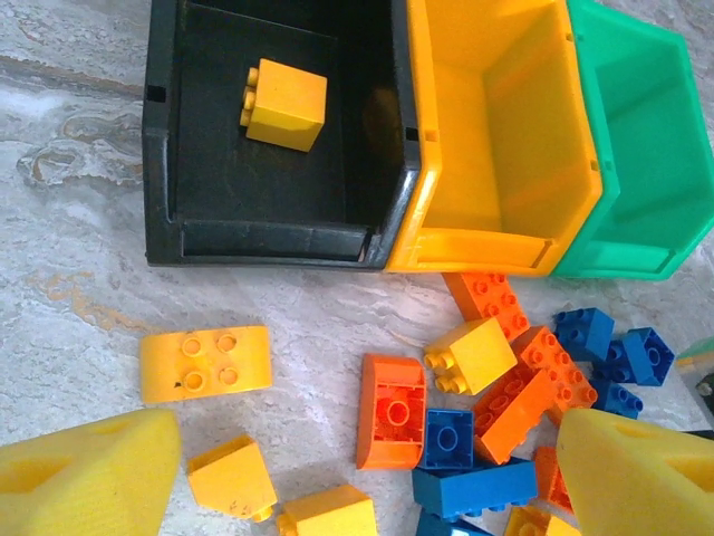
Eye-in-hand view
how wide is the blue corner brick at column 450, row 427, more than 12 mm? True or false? true
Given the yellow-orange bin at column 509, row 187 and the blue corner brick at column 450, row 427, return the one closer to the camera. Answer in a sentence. The blue corner brick is closest.
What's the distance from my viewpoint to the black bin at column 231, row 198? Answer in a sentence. Its depth is about 248 mm.
